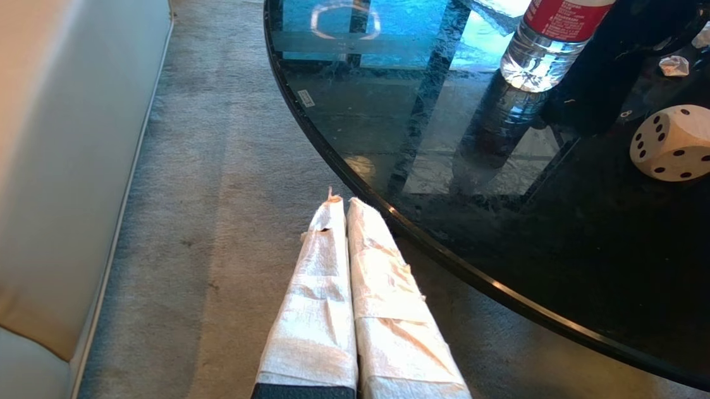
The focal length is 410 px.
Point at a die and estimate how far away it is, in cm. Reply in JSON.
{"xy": [668, 144], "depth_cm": 34.1}
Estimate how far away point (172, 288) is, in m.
0.76
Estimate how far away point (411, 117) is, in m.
0.40
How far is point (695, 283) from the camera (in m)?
0.32
